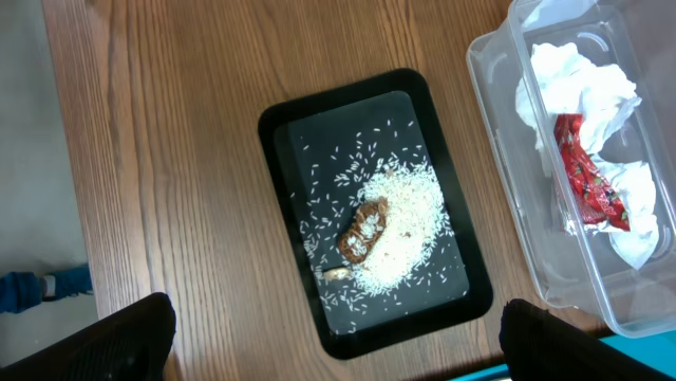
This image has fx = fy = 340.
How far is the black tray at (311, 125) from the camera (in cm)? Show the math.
True size ≈ 28.7 cm
Edge pixels: (336, 89), (412, 337)
Size in pixels = √((412 - 336)² + (337 - 89)²) = 259 px
Depth = focal length · true size / size in pixels = 340 · 28.7 / 259 = 37.7 cm
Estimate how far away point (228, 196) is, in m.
0.39
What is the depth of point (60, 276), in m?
1.16
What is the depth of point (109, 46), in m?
0.40
